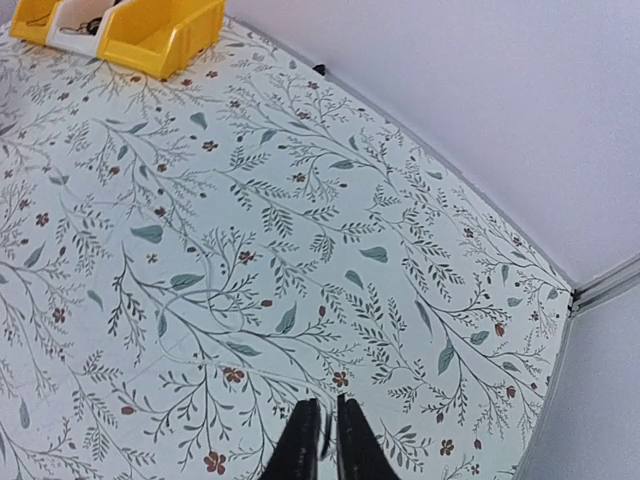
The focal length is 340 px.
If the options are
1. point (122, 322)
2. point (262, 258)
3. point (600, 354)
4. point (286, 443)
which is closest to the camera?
point (286, 443)

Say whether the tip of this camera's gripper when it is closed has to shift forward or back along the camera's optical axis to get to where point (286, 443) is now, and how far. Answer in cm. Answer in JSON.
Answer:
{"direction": "back", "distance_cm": 2.5}

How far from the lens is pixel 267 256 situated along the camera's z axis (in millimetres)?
315

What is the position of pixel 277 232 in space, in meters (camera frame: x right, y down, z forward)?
(-0.043, -0.005, 0.330)

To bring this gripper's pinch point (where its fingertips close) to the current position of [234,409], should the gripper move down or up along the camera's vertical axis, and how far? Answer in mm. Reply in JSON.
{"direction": "down", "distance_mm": 83}

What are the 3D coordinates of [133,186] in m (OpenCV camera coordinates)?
(-0.191, -0.052, 0.309)

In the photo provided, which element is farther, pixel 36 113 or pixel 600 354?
pixel 600 354

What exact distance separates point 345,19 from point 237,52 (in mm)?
173

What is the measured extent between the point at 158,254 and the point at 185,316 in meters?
0.064

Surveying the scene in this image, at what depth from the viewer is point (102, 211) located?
0.939 feet

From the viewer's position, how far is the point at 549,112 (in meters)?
0.344

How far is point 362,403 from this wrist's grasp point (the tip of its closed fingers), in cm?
20.2

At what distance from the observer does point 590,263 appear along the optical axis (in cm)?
41.6

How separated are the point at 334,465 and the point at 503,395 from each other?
7.93 inches

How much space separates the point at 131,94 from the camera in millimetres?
368

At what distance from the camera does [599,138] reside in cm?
31.5

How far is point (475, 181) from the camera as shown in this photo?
0.480 m

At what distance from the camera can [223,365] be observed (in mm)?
256

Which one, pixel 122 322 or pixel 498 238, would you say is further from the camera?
pixel 498 238

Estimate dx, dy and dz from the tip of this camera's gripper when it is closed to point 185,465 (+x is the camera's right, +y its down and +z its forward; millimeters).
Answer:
(-106, 122, 113)

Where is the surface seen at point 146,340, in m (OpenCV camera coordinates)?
(-0.143, 0.084, 0.246)

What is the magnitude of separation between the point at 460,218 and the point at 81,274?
1.412 feet

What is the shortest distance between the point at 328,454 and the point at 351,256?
18.9 centimetres

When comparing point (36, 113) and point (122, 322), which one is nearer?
point (122, 322)

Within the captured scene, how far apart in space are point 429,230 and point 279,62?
335 mm

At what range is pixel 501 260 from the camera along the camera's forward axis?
0.401 m

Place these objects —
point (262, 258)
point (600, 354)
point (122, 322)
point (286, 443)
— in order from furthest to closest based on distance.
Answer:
point (600, 354), point (262, 258), point (122, 322), point (286, 443)
